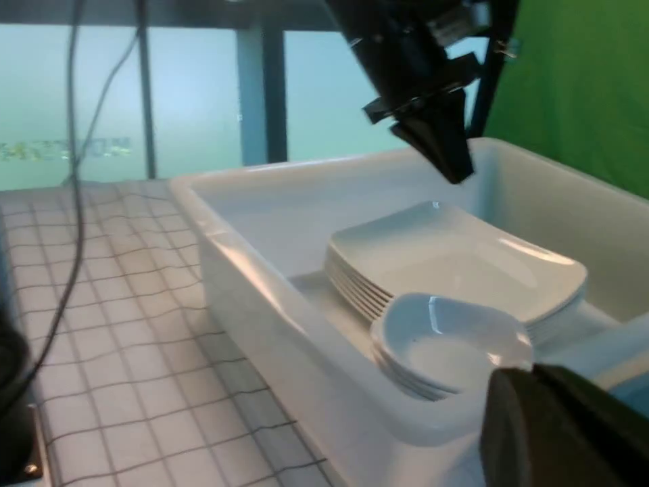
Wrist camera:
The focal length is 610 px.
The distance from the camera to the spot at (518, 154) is thirty-four inches.
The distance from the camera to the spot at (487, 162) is thirty-five inches.
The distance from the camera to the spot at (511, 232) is thirty-five inches.
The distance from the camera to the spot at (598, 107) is thirty-one inches.
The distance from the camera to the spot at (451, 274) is twenty-nine inches.
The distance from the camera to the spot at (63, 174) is forty-one inches.
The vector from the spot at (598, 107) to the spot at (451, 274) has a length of eleven inches.
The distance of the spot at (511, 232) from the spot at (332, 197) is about twelve inches.
